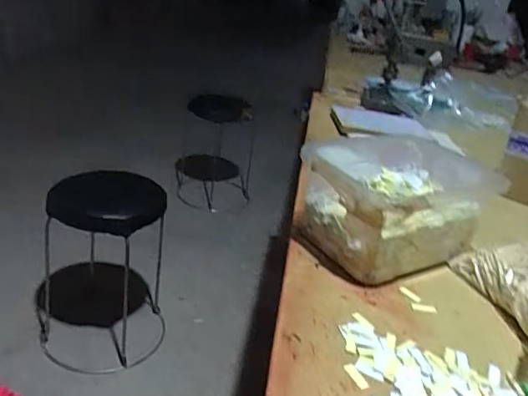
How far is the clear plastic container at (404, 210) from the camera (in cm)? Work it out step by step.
Endpoints: (305, 187), (508, 187)
Physical size ≈ 28.0 cm
Size in the image = 508 - 305 = 203 px
Focal length ≈ 500 px
Distance = focal length × physical size / size in the image = 500 × 28.0 / 203 = 69.0 cm
